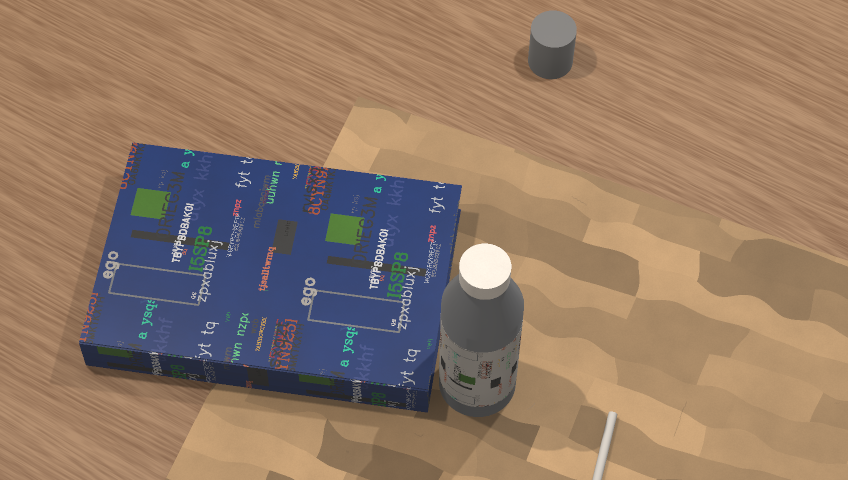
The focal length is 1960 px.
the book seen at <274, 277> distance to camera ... 4 feet
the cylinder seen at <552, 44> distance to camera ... 4 feet
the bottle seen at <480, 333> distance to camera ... 4 feet
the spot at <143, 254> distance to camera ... 4 feet
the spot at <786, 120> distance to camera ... 4 feet
